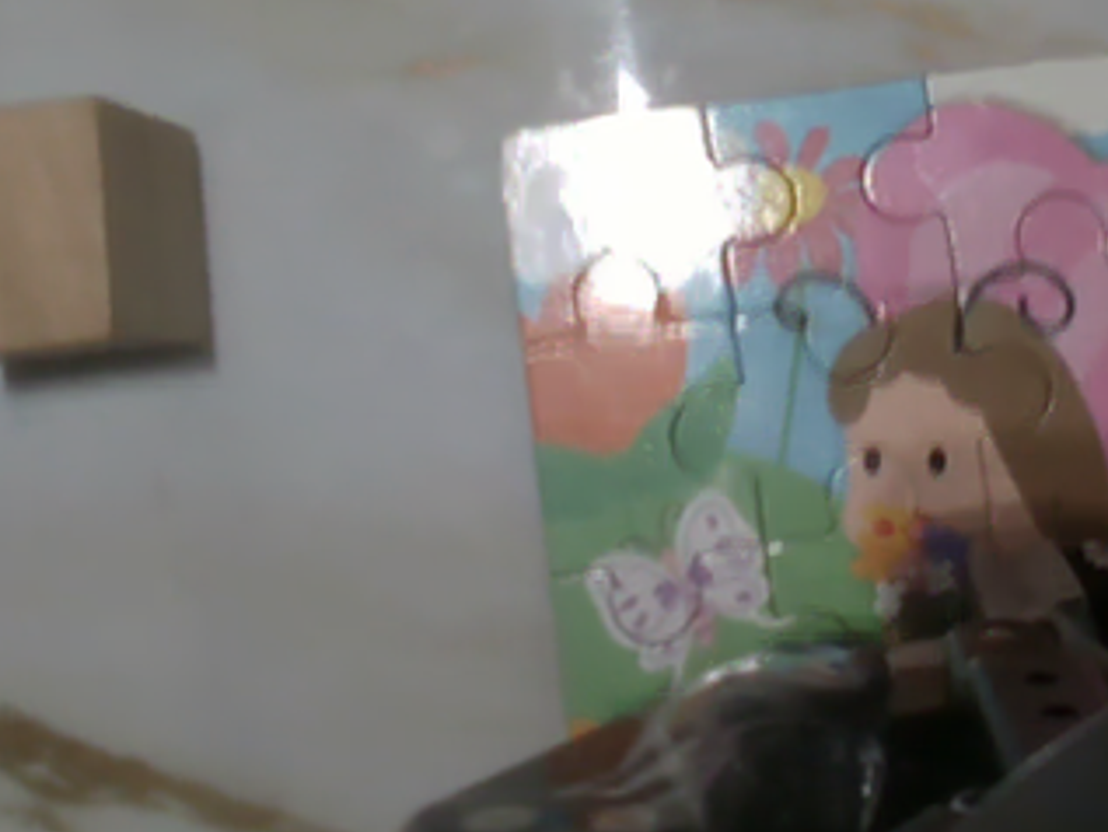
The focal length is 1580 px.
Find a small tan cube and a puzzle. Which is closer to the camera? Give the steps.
Small tan cube: at (36, 197), depth ≈ 19.0 cm
Puzzle: at (966, 323), depth ≈ 21.5 cm
Comparison: 19.0 < 21.5
Closer: small tan cube
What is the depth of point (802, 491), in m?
0.21
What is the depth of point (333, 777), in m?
0.21
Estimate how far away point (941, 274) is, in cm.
21.5
